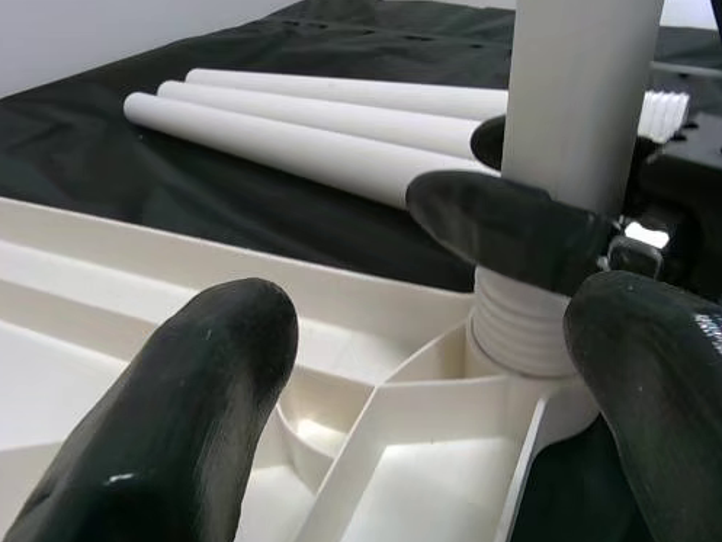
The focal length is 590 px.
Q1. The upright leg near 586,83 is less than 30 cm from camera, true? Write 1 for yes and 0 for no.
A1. 1

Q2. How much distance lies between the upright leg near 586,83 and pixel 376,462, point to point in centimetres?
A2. ~12.9 cm

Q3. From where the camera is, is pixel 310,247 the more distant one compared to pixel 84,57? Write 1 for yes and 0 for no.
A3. 0

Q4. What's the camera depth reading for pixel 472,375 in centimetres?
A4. ~20.3 cm

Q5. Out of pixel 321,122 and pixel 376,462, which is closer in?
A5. Pixel 376,462

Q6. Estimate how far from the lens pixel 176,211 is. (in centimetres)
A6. ~36.4 cm

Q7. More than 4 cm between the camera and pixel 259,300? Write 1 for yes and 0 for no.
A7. 1

